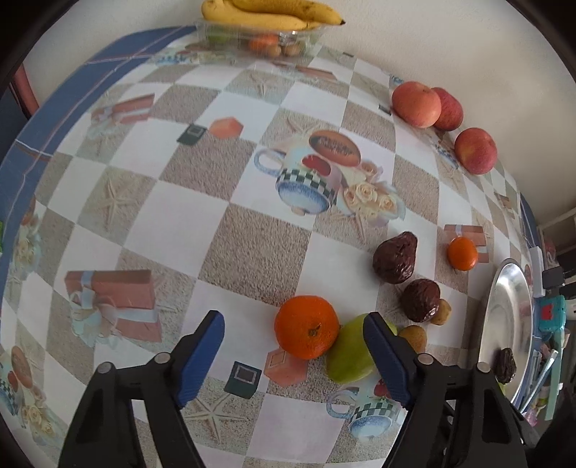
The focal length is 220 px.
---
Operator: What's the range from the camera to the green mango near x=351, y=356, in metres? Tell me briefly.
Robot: I'd say 0.116 meters.
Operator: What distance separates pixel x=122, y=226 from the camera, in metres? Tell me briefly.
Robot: It's about 0.131 meters away.
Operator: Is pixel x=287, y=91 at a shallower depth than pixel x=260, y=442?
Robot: no
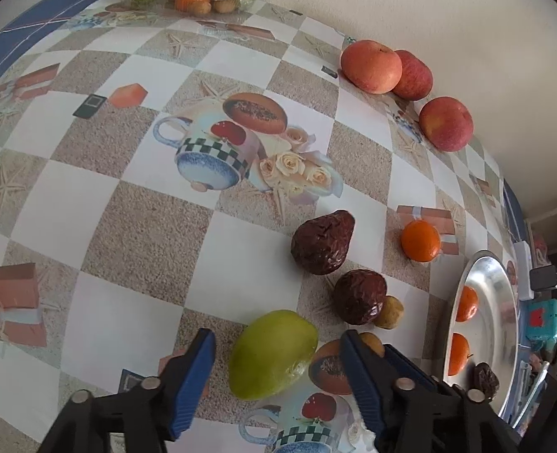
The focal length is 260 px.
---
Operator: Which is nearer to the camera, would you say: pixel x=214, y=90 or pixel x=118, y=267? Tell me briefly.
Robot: Pixel x=118, y=267 is closest.
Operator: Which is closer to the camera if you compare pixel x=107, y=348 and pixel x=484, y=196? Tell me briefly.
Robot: It looks like pixel x=107, y=348 is nearer.
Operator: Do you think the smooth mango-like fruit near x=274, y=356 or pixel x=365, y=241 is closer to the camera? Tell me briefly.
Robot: Should be the smooth mango-like fruit near x=274, y=356.
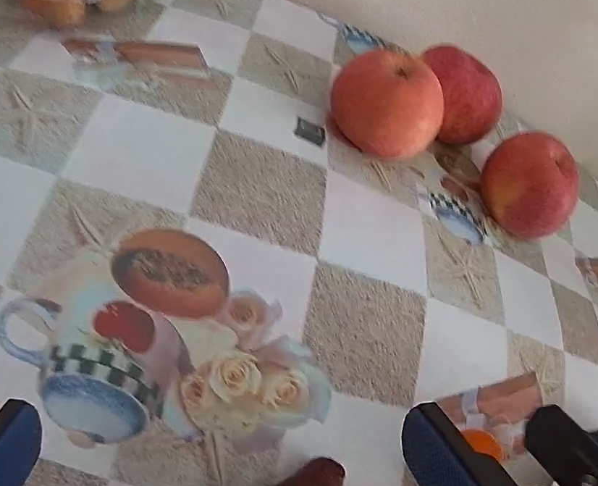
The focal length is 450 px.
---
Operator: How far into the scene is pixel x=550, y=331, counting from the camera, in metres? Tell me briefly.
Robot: Roughly 0.270 meters from the viewpoint.
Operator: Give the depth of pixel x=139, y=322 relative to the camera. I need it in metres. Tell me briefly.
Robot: 0.172 meters or so.
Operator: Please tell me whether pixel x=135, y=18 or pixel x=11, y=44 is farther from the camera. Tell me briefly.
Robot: Farther: pixel x=135, y=18
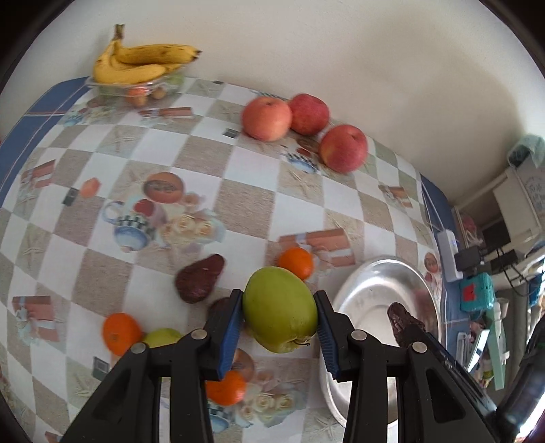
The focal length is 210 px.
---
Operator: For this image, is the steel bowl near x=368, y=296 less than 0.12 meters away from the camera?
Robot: no
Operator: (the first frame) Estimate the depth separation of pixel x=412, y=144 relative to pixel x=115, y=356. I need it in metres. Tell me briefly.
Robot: Something like 0.110 meters.
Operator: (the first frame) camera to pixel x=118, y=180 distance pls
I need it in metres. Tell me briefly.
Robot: 0.137 meters from the camera.
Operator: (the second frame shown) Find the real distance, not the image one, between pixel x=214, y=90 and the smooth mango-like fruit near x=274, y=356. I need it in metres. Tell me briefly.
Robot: Straight line: 0.192 meters.
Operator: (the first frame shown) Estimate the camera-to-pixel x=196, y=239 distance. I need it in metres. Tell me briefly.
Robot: Looks like 0.143 meters.
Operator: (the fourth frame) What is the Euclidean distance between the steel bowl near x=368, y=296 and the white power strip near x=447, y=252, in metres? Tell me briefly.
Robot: I get 0.275 meters.
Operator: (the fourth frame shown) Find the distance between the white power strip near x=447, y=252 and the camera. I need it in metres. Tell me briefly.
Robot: 0.340 meters from the camera.
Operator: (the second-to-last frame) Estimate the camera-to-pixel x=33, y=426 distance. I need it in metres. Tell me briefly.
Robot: Somewhere near 0.089 meters.
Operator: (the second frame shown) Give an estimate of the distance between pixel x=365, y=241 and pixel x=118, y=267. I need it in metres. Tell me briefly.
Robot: Straight line: 0.168 meters.
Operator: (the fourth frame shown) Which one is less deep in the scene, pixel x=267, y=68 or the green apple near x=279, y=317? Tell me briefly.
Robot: Pretty sure it's the green apple near x=279, y=317.
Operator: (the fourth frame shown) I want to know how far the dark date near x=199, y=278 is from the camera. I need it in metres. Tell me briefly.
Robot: 0.164 meters or so.
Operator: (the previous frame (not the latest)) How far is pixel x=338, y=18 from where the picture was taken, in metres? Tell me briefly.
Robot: It's roughly 0.359 meters from the lens.
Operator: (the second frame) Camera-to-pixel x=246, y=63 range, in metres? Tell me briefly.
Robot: It's about 0.205 meters away.
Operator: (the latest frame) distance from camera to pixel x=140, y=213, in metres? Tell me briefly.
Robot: About 0.189 meters from the camera.
